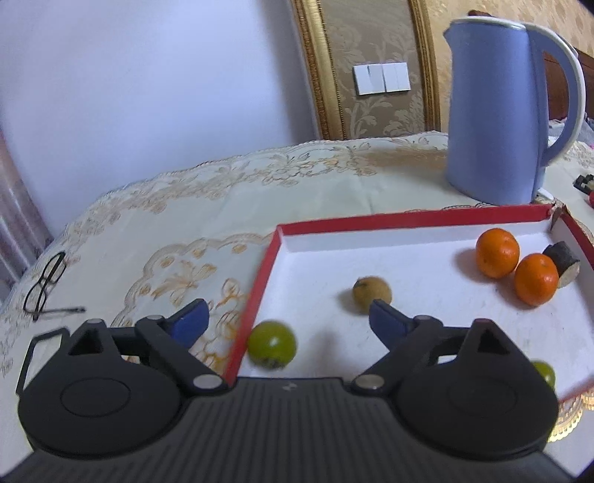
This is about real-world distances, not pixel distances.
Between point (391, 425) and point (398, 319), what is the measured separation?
62 millimetres

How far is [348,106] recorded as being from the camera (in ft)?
2.384

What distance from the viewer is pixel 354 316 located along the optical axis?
20.5 cm

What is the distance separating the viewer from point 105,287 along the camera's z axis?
1.004 ft

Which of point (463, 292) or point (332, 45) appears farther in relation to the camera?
point (332, 45)

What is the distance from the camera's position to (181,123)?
30.98 inches

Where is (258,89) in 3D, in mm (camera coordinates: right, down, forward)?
(-92, -443, 757)

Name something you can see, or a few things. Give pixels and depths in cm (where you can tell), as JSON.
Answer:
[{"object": "small brown fruit", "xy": [372, 294]}, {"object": "round green fruit", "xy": [272, 344], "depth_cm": 17.0}, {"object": "dark cut stub", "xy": [563, 262]}]

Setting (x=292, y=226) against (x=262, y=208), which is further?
(x=262, y=208)

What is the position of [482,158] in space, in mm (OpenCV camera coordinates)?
(230, -91, 262)

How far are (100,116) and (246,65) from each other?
52.8 cm

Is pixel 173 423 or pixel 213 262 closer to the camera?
pixel 173 423

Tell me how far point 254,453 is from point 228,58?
88.5 centimetres

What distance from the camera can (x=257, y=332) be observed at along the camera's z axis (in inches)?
6.93

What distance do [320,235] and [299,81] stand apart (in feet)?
2.214

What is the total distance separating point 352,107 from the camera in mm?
728

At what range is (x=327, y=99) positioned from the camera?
69.8 cm

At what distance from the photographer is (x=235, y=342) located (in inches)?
6.77
